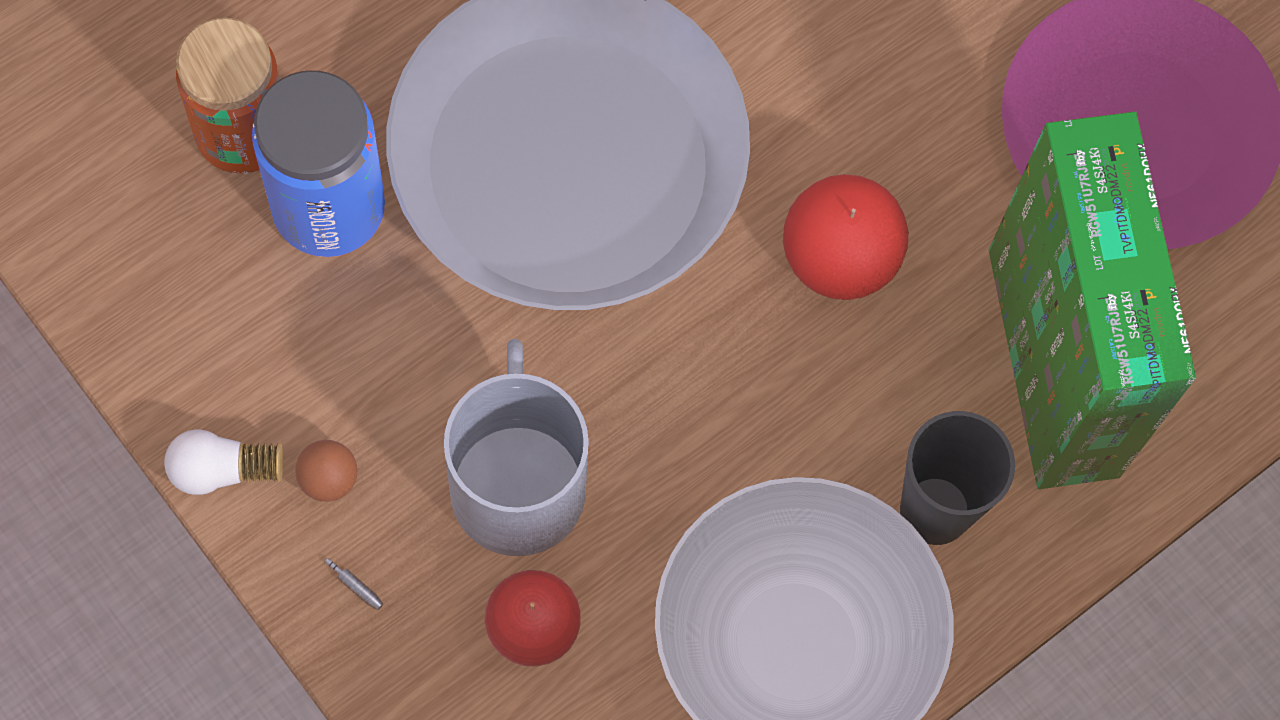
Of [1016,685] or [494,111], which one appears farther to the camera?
[1016,685]

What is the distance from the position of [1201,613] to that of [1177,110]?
786 mm

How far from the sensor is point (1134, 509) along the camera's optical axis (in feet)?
5.679

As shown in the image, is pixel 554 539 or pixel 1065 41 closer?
pixel 554 539

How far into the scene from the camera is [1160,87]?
5.974ft

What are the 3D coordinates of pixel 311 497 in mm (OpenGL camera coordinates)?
(-210, -88, -1694)

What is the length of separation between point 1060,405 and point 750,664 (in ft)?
0.840

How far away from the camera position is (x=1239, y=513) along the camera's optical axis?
2502 millimetres

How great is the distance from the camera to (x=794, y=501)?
1680 millimetres

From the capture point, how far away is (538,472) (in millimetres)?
1721

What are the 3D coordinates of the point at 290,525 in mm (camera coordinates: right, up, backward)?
(-225, -106, -1709)

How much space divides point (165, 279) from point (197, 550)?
29.24 inches

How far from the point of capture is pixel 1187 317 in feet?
5.819

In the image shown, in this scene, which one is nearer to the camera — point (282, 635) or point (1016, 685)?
point (282, 635)

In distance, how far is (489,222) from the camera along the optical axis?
1.774m

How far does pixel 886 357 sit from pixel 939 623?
19.8 cm

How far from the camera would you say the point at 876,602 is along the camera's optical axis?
1.693 metres
